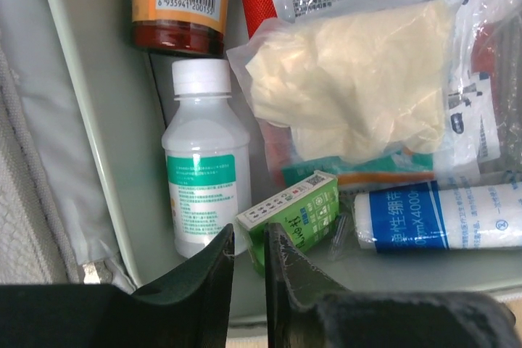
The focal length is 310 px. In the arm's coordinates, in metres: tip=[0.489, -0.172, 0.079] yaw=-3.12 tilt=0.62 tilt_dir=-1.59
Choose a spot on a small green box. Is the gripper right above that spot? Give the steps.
Small green box: at (304, 206)
Where the gripper would land: (255, 229)
Error right in the image ≈ 0.024 m
Error up in the image ≈ 0.008 m
Image right, in the arm's axes = (cos(yaw), sin(yaw)) = (cos(-3.12), sin(-3.12)) = (-1.000, -0.022)
Image up, in the arm's axes = (-sin(yaw), cos(yaw)) = (0.022, -1.000)
Move = error right × image right + error up × image up = 0.024 × (-1.000, -0.022) + 0.008 × (0.022, -1.000) = (-0.024, -0.009) m
Goal = tip + move = (0.489, -0.172) + (-0.024, -0.009) = (0.465, -0.181) m
Length of the move = √((-0.024)² + (-0.009)²) = 0.026 m
Lined up (within 0.02 m)? 0.026 ≥ 0.02, so no
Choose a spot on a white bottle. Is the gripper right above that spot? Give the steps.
White bottle: at (206, 138)
Where the gripper would land: (255, 229)
Error right in the image ≈ -0.023 m
Error up in the image ≈ 0.043 m
Image right, in the arm's axes = (cos(yaw), sin(yaw)) = (cos(-3.12), sin(-3.12)) = (-1.000, -0.022)
Image up, in the arm's axes = (-sin(yaw), cos(yaw)) = (0.022, -1.000)
Move = error right × image right + error up × image up = -0.023 × (-1.000, -0.022) + 0.043 × (0.022, -1.000) = (0.024, -0.042) m
Goal = tip + move = (0.489, -0.172) + (0.024, -0.042) = (0.513, -0.214) m
Length of the move = √(0.024² + (-0.042)²) = 0.048 m
Lined up (within 0.02 m)? 0.048 ≥ 0.02, so no
